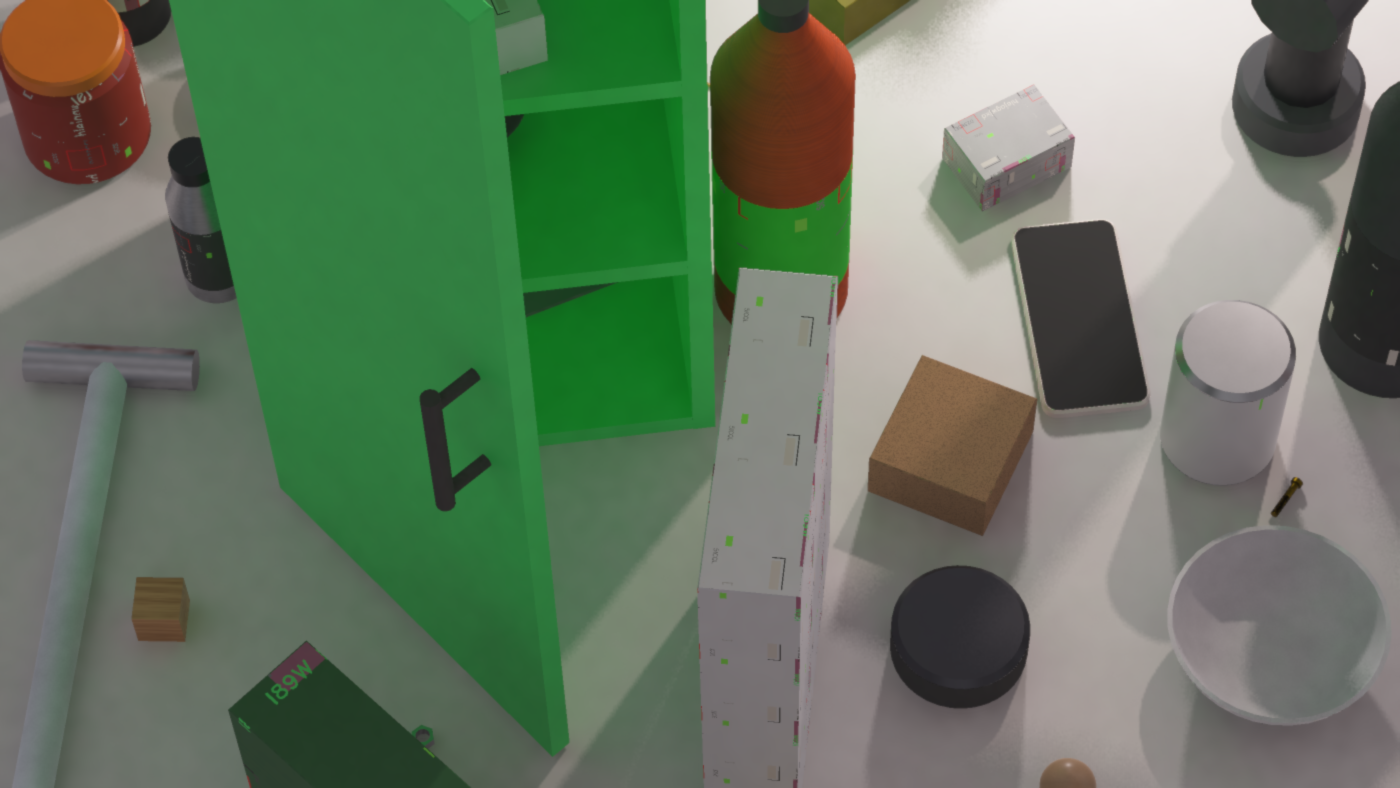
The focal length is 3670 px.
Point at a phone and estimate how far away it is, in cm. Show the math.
Pixel: (1080, 318)
Edges: (1027, 328), (1132, 308)
Apparent size = sqrt((1132 - 1027)^2 + (328 - 308)^2) = 107 px
Real size: about 7.0 cm
Depth = focal length * real size / apparent size = 3670 * 7.0 / 107 = 240.1 cm
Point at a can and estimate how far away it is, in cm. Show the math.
Pixel: (1227, 392)
Edges: (1168, 382), (1285, 403)
Apparent size = sqrt((1285 - 1168)^2 + (403 - 382)^2) = 119 px
Real size: about 7.2 cm
Depth = focal length * real size / apparent size = 3670 * 7.2 / 119 = 222.1 cm
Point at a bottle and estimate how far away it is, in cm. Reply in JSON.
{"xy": [197, 224], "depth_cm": 232.4}
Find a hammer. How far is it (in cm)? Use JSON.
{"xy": [82, 519], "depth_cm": 229.1}
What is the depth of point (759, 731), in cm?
207.9
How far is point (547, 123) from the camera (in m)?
2.235
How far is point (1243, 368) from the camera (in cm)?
223.6
